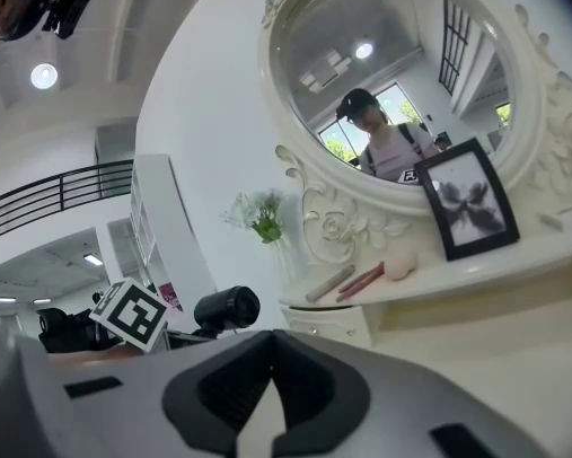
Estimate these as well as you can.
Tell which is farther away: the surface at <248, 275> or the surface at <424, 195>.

surface at <248, 275>

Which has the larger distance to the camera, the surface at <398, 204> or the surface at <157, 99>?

surface at <157, 99>

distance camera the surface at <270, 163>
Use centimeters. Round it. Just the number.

48

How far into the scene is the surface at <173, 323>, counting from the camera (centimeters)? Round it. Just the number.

80

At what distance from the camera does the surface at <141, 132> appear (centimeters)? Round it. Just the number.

180

